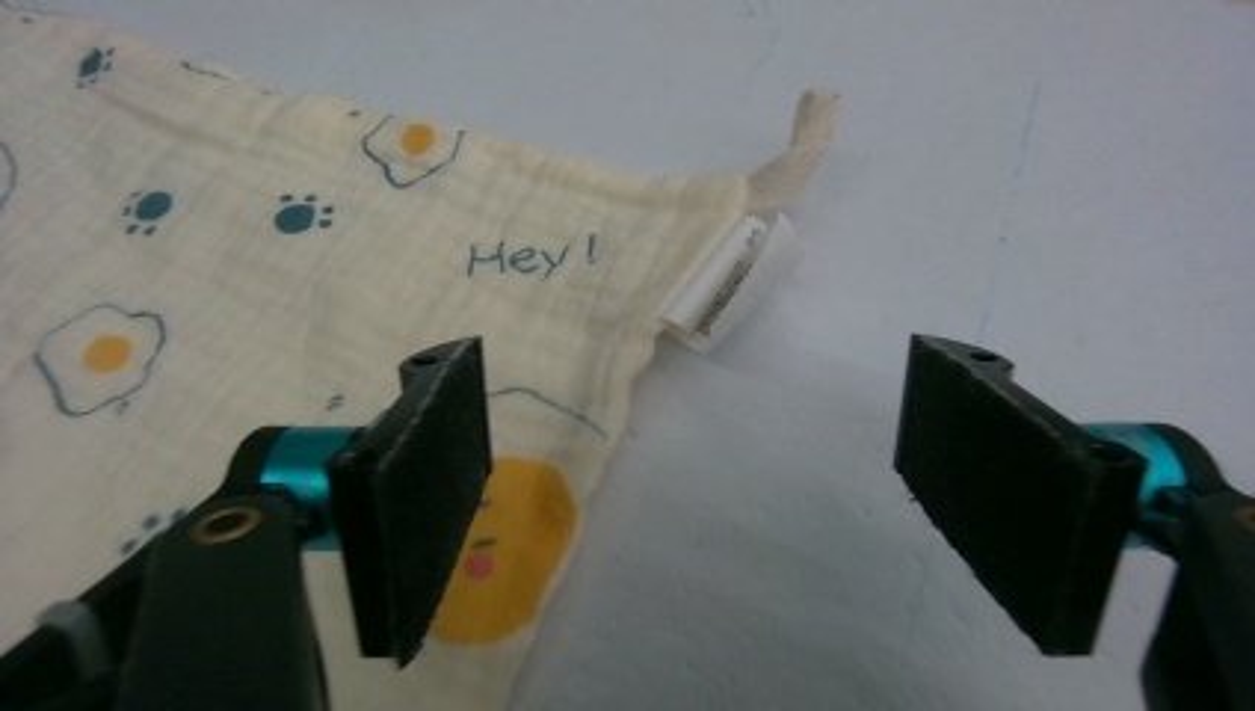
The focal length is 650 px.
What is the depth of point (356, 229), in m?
0.17
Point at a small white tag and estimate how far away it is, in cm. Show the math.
Location: (756, 256)
Edge pixels: (709, 258), (756, 302)
Apparent size = √((756 − 709)² + (302 − 258)²) = 64 px
Physical size ≈ 1.4 cm
Depth = focal length × physical size ÷ apparent size = 650 × 1.4 ÷ 64 = 14.2 cm
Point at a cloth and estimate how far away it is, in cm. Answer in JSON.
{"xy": [264, 238], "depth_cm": 16.8}
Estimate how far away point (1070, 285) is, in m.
0.14
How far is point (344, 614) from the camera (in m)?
0.10
